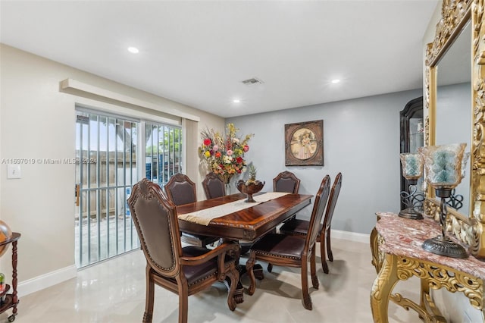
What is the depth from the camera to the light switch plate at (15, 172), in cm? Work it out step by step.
Opposite edges: (14, 164), (14, 179)
True size across the line of sight ~ 14.0 cm
Apparent size = 179 - 164 = 15 px
Focal length ~ 220 px
Depth = focal length * true size / apparent size = 220 * 14.0 / 15 = 205.3 cm
